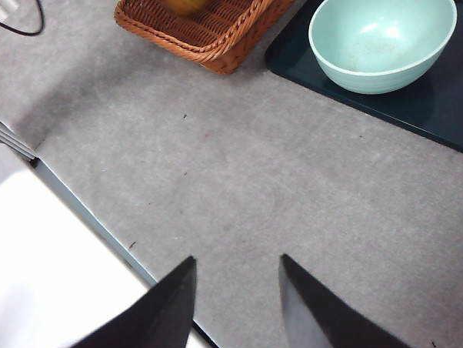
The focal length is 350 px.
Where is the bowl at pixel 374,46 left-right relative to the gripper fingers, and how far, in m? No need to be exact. About 0.14 m right, I think.
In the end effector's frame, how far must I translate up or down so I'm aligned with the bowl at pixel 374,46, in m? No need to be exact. The up/down offset of the bowl at pixel 374,46 from the tool axis, in the end effector's frame, is 0.07 m up.
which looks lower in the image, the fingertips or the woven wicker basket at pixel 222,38 In the image, the fingertips appear lower than the woven wicker basket at pixel 222,38.
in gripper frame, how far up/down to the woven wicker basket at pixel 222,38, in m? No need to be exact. The up/down offset of the woven wicker basket at pixel 222,38 from the tool axis, in the gripper's frame, is 0.08 m up.
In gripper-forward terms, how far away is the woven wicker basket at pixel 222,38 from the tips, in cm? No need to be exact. Roughly 27 cm ahead of the tips.
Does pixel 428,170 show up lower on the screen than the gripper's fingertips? Nope.
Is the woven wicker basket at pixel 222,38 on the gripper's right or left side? It's left for the woven wicker basket at pixel 222,38.
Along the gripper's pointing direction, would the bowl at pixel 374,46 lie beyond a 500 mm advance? Nope.
